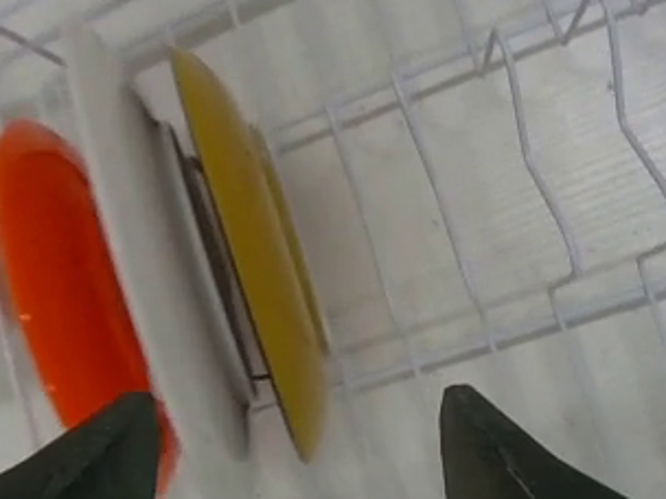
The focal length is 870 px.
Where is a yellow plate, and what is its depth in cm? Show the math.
Position in the image: (239, 171)
Endpoints: (204, 63), (322, 428)
Apparent size = √((322 − 204)² + (428 − 63)²) = 384 px
Physical size ≈ 12.0 cm
Depth = focal length × physical size / apparent size = 870 × 12.0 / 384 = 27.2 cm
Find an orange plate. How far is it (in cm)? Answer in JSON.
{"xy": [64, 285], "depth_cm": 26.3}
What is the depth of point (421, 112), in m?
0.358
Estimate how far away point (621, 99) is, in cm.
32.9
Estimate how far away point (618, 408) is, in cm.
33.7
